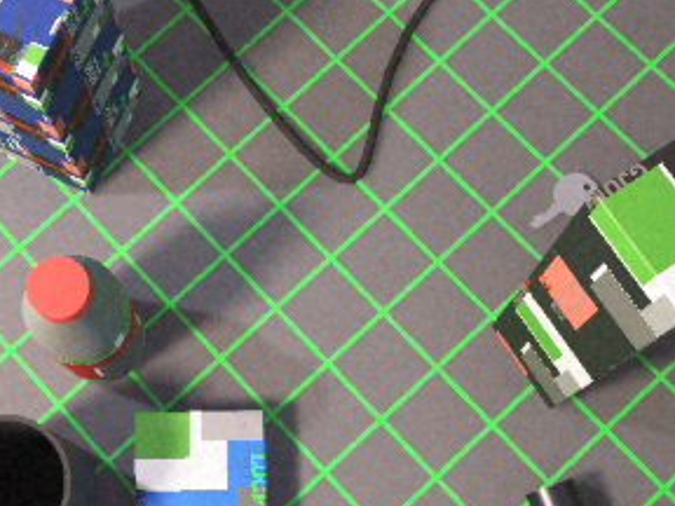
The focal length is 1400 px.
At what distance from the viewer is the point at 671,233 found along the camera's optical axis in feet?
1.71

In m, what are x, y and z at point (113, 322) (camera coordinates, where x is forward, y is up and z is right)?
(0.689, -0.035, -0.111)

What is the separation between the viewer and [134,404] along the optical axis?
788 mm

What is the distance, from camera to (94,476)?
2.516 ft

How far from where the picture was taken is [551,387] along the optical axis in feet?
2.49

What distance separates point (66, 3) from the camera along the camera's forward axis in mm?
634

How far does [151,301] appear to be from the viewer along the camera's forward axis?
31.53 inches

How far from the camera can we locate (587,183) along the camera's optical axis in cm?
81.9

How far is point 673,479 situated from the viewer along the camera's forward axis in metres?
0.79

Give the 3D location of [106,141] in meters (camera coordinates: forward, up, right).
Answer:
(0.794, 0.064, -0.133)
